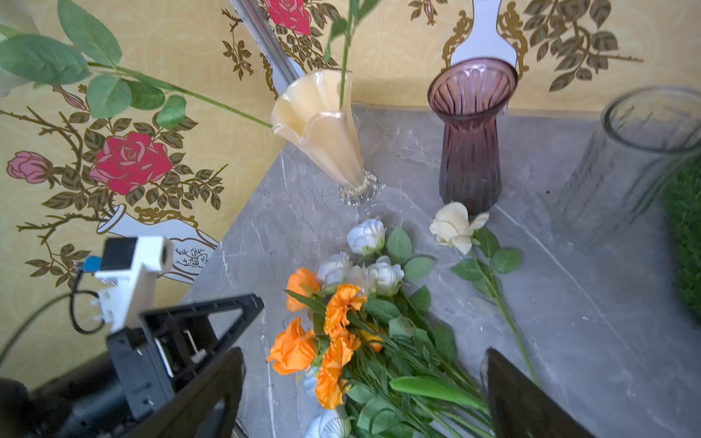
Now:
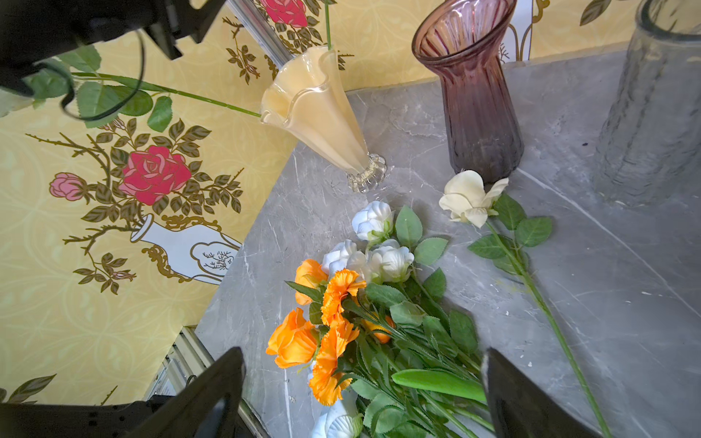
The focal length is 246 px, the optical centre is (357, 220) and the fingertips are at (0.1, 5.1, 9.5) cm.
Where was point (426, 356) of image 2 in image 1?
[417, 365]
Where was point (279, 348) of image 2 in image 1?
[283, 356]
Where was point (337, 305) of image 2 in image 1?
[341, 317]
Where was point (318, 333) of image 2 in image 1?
[318, 342]
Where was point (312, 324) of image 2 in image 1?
[313, 333]
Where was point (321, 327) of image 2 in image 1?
[321, 336]
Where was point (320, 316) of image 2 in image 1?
[321, 326]
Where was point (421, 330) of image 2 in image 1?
[411, 341]
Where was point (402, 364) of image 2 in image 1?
[393, 371]
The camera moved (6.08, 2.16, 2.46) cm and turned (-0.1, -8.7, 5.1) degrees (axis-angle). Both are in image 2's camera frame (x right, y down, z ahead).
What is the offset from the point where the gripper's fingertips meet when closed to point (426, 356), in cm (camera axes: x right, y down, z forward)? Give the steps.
Match in image 1: (417, 365)
Lens distortion: small
Corrected for the turn = (417, 365) rotated by (0.1, 8.7, -5.1) degrees = (472, 364)
Shift in x = 472 - 426 = 46 px
Pixels from centre = 472 - 357 = 115 px
Depth = (focal length * move right - pixels from centre * move ahead) / shift = (246 * 6.08 - 115 * 2.46) / 46 = (1495.68 - 282.9) / 46 = 1212.78 / 46 = 26.4 cm
Right of the camera: about 7.4 cm
Down from the camera: about 13.6 cm
From the fingertips = (right, down, depth) - fingertips = (7.4, 13.6, 26.4) - (0.1, 5.1, 9.5) = (7.3, 8.5, 16.9) cm
Between the fingers? no
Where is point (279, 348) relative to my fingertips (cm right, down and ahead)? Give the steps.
Match in image 1: (283, 356)
Lens distortion: small
Corrected for the turn = (283, 356) rotated by (0.1, 8.7, -5.1) degrees = (334, 356)
Shift in x = 334 - 279 = 55 px
Pixels from centre = 334 - 357 = -23 px
Depth = (focal length * move right - pixels from centre * move ahead) / shift = (246 * 6.08 - (-23) * 2.46) / 55 = (1495.68 - (-56.58)) / 55 = 1552.26 / 55 = 28.2 cm
Right of the camera: about -9.0 cm
Down from the camera: about 13.8 cm
From the fingertips = (right, down, depth) - fingertips = (-9.0, 13.8, 28.2) - (0.1, 5.1, 9.5) = (-9.1, 8.7, 18.7) cm
Between the fingers? no
